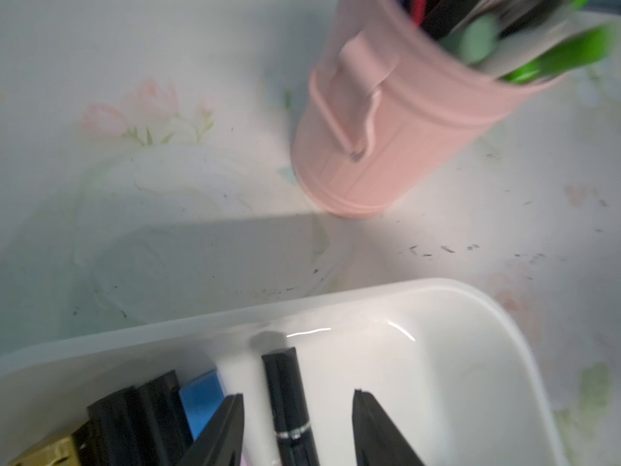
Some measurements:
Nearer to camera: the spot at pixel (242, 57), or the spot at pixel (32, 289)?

The spot at pixel (32, 289).

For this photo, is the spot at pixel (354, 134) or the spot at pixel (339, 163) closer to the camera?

The spot at pixel (354, 134).

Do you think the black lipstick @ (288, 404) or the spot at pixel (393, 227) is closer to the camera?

The black lipstick @ (288, 404).

